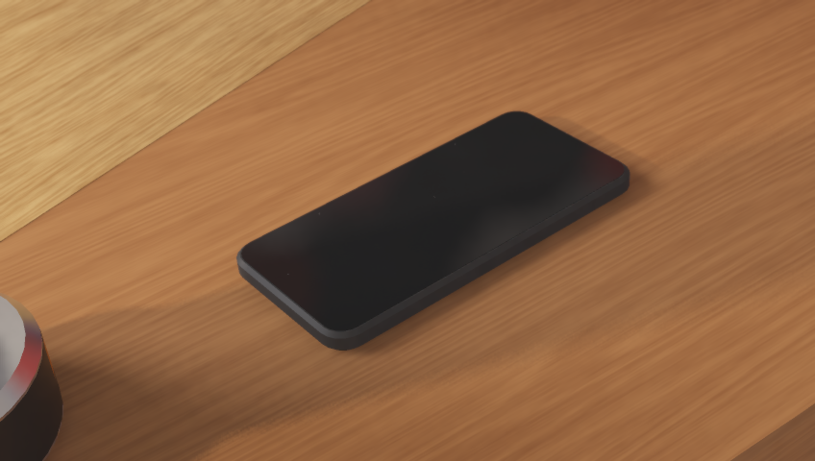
Find the depth of the phone seen at (429, 228).
Approx. 18.0 inches.
From this vantage point, how far off is the surface at (673, 296)?
Approx. 16.9 inches.
delta depth the surface at (53, 40) vs the surface at (333, 291)?
Approx. 7.3 inches.
what depth is the surface at (118, 379) at
Approx. 16.5 inches.
Work out how far the surface at (436, 94) is from the camera's viewpoint.
Approx. 21.6 inches.
In this picture, how far from the camera is the surface at (539, 195)?
Approx. 18.5 inches.
So how far is the phone seen at (429, 228) from the surface at (53, 40)?
Approx. 10.1 inches.
Give me the range from the camera to the surface at (609, 6).
Approx. 23.7 inches.
